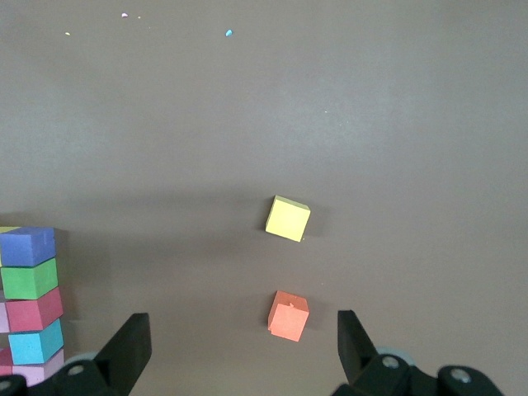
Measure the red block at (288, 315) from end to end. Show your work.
Actual span: about 7.8 cm
Opposite edges: (281, 337), (295, 295)
Apparent span = sqrt((295 - 281)^2 + (337 - 295)^2) = 44 px
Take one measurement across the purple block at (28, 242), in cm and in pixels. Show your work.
Actual span: about 7.4 cm
Opposite edges: (28, 227), (28, 266)
Apparent span = 266 - 227 = 39 px
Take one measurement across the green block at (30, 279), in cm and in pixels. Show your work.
Actual span: about 6.0 cm
Opposite edges: (28, 267), (33, 299)
Apparent span = sqrt((33 - 28)^2 + (299 - 267)^2) = 32 px
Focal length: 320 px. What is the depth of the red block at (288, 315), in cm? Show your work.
Distance from the camera = focal length * actual span / apparent span = 320 * 7.8 / 44 = 56.7 cm
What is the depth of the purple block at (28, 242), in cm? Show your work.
Distance from the camera = focal length * actual span / apparent span = 320 * 7.4 / 39 = 60.7 cm
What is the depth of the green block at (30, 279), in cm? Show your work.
Distance from the camera = focal length * actual span / apparent span = 320 * 6.0 / 32 = 60.0 cm
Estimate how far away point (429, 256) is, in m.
0.612
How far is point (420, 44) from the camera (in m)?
0.555
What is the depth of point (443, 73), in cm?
56.1
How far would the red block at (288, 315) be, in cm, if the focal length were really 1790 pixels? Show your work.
Distance from the camera = focal length * actual span / apparent span = 1790 * 7.8 / 44 = 317.3 cm
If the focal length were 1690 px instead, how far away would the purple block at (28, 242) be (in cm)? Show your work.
Distance from the camera = focal length * actual span / apparent span = 1690 * 7.4 / 39 = 320.7 cm
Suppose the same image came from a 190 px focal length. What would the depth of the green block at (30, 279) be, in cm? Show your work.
Distance from the camera = focal length * actual span / apparent span = 190 * 6.0 / 32 = 35.6 cm
